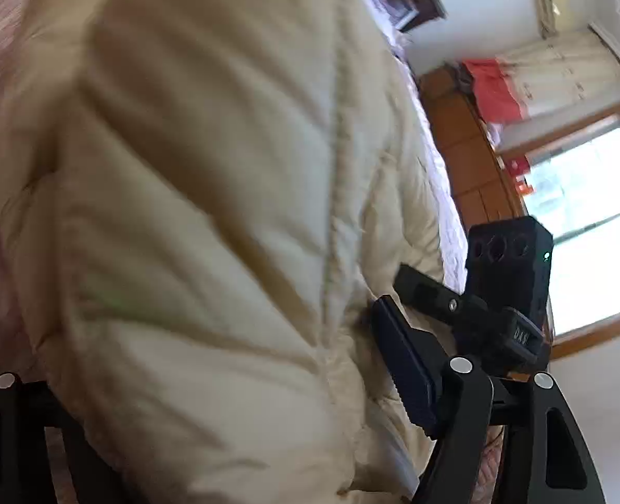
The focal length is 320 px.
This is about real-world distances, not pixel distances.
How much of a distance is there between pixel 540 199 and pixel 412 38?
1.60 m

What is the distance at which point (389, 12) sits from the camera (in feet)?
5.11

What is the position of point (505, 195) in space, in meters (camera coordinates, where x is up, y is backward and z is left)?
(0.326, -1.728, -1.266)

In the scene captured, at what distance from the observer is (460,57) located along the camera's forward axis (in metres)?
2.02

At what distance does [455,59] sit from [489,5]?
0.59 meters

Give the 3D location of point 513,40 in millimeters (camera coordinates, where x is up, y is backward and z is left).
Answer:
(1652, -1758, -1761)

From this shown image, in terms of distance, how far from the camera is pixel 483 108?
6.223 ft

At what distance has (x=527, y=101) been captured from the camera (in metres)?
1.79

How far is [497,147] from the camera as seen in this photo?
6.486 feet

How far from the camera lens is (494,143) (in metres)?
1.90

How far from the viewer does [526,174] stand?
6.537 ft

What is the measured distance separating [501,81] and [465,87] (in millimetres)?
333

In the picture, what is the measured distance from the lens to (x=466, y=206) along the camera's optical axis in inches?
73.67

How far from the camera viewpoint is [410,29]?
1762mm

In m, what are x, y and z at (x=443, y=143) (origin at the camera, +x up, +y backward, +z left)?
(0.747, -2.027, -0.977)

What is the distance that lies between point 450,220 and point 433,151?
37.7cm
